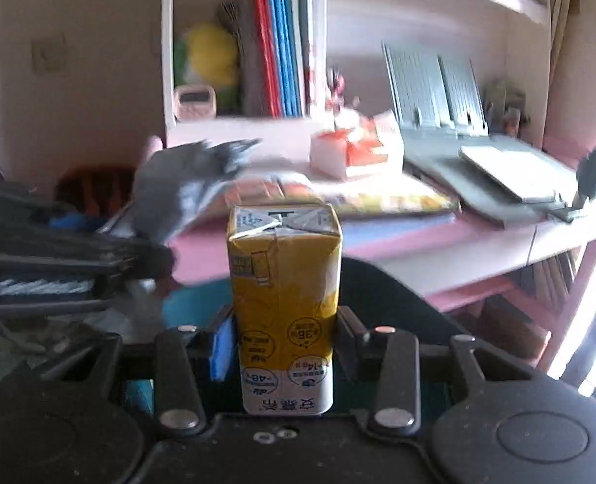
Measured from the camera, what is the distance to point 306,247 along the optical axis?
0.113 m

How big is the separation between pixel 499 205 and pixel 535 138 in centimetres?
73.1

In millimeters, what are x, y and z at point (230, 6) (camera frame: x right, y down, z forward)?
(-130, -454, 590)

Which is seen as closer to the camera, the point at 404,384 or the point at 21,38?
the point at 404,384

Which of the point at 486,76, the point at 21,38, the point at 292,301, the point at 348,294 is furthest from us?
the point at 486,76

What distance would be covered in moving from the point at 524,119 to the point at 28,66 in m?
1.418

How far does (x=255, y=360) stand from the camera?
0.126m

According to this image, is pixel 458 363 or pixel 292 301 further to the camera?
pixel 292 301

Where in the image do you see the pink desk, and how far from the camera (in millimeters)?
[396, 244], 419 millimeters

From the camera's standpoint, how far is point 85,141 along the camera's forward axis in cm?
73.0

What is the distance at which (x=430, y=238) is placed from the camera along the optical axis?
0.437 metres

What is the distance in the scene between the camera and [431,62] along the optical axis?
0.811 metres

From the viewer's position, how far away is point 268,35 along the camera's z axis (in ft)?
1.895

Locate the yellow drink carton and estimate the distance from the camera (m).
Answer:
(284,302), 0.119 m

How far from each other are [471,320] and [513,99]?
882mm

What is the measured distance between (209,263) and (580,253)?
1185 millimetres

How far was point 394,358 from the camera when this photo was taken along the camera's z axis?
0.264 ft

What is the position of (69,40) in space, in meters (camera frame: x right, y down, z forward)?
(-0.526, -0.459, 0.622)

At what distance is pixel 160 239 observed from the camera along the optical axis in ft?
0.560
